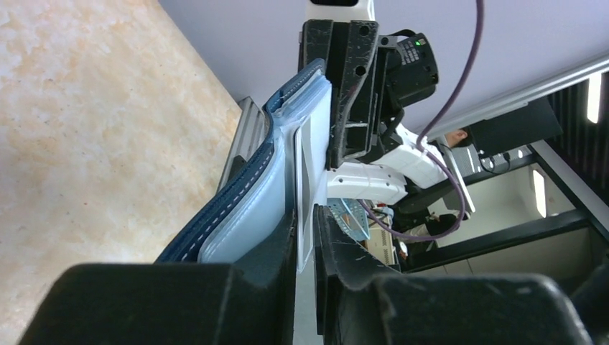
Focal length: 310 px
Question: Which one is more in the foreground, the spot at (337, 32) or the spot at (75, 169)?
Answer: spot at (337, 32)

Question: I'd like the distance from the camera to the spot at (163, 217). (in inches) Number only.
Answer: 15.2

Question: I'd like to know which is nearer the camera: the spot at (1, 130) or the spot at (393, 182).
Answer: spot at (1, 130)

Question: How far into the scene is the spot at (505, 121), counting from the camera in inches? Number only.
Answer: 33.4

